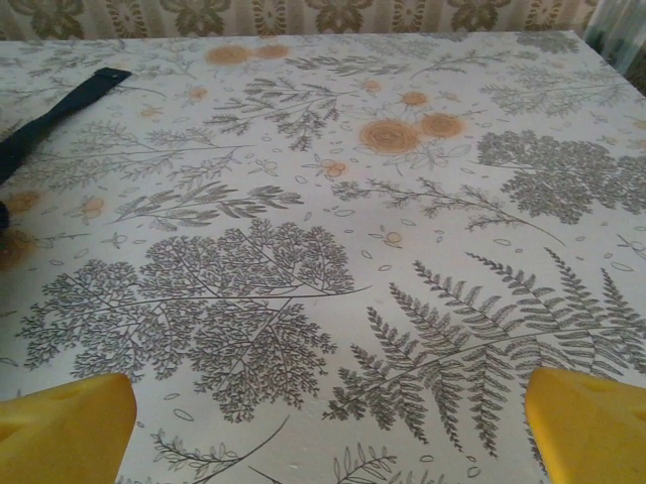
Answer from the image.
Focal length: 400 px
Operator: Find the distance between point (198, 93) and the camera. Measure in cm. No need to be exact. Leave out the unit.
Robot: 31
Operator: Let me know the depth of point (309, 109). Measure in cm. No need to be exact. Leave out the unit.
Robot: 30
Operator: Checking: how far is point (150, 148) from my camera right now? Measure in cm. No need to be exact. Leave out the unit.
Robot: 27
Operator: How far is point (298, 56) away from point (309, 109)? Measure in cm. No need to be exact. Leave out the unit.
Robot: 9
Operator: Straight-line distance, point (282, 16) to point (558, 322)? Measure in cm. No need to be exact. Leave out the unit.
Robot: 37
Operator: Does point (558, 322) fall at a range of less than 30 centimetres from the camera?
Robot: Yes
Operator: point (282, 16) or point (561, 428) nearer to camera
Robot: point (561, 428)
